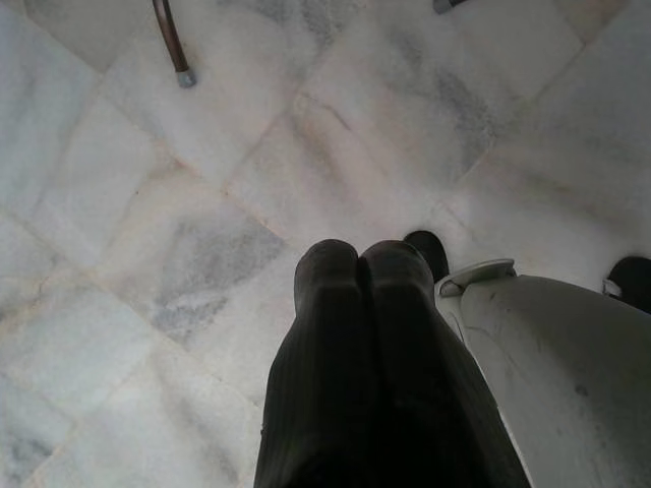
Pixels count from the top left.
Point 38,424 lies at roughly 70.3cm from the camera.
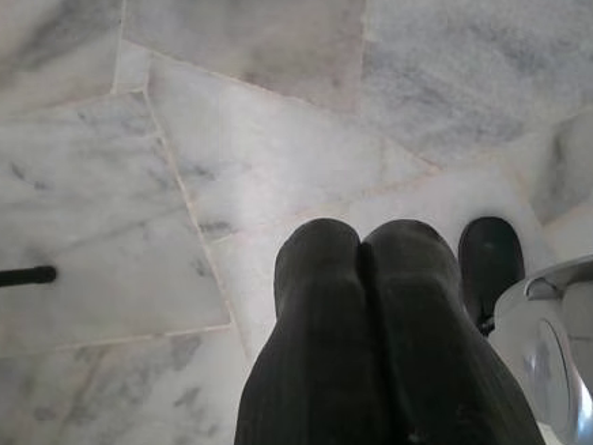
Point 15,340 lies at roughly 74.8cm from the camera.
